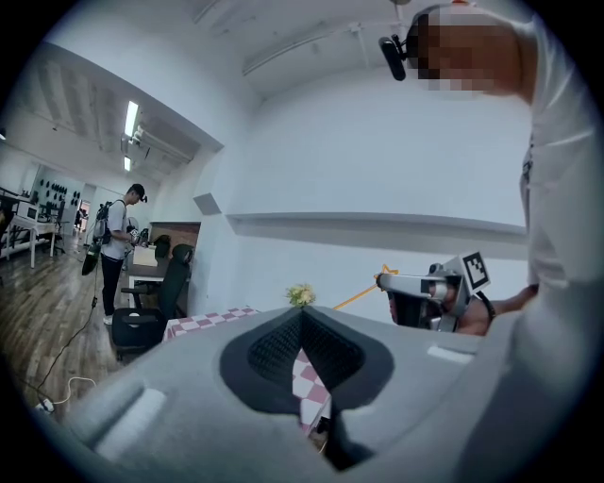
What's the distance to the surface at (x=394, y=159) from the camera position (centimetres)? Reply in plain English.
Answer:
The surface at (x=394, y=159) sits 63 centimetres from the camera.
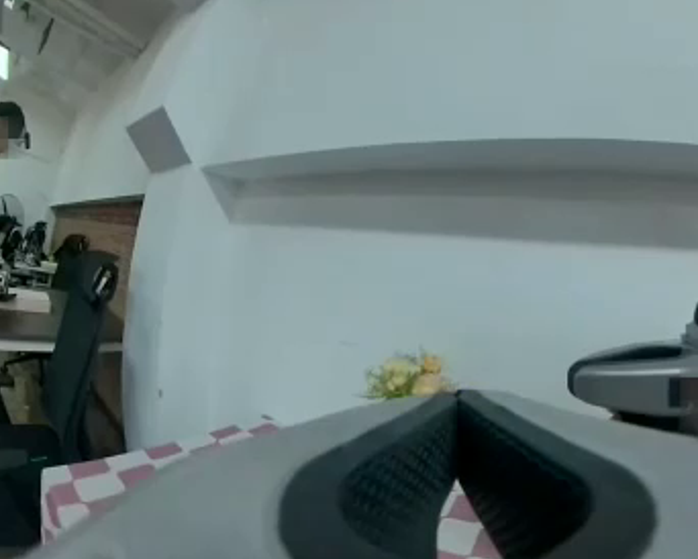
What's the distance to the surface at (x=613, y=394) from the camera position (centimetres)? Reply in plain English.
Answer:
The surface at (x=613, y=394) sits 14 centimetres from the camera.
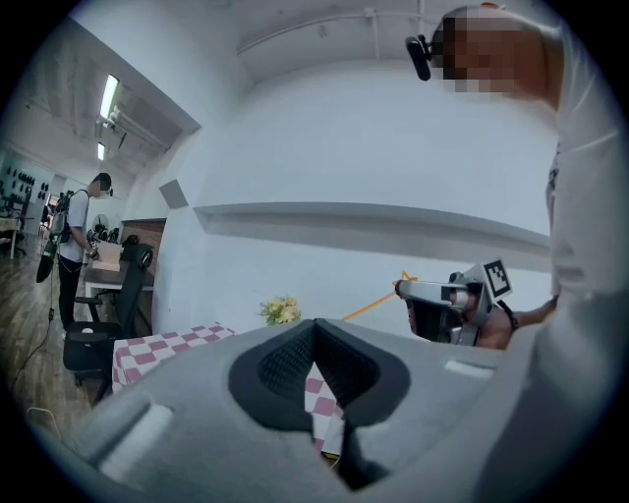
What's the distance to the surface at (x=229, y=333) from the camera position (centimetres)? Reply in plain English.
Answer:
The surface at (x=229, y=333) sits 73 centimetres from the camera.
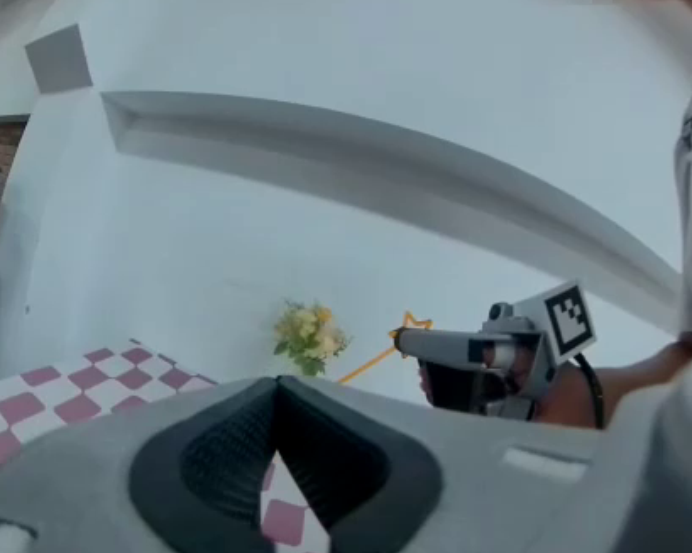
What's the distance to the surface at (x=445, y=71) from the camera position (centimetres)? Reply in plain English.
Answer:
The surface at (x=445, y=71) sits 50 centimetres from the camera.
